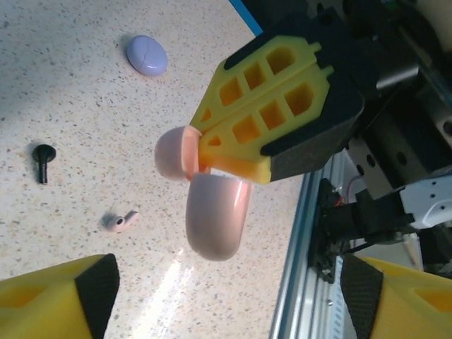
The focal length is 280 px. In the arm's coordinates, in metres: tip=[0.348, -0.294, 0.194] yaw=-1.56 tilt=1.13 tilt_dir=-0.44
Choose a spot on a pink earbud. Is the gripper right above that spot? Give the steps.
Pink earbud: at (120, 222)
Spot straight below the gripper: (228, 270)
Offset right in the image ≈ 0.023 m, ignoring height (the point only appears left of the landing spot because of the viewpoint)
Offset up in the image ≈ 0.056 m
Image right, in the arm's axes = (cos(yaw), sin(yaw)) = (cos(-1.56), sin(-1.56)) = (0.011, -1.000)
Image up, in the arm's axes = (-sin(yaw), cos(yaw)) = (1.000, 0.011)
Move = offset right × image right + offset up × image up = 0.023 × (0.011, -1.000) + 0.056 × (1.000, 0.011) = (0.056, -0.022) m
New position = tip + move = (0.348, -0.294) + (0.056, -0.022) = (0.404, -0.316) m
Distance to move = √(0.056² + (-0.022)²) = 0.060 m
Lined up (within 0.02 m)? 0.060 ≥ 0.02, so no
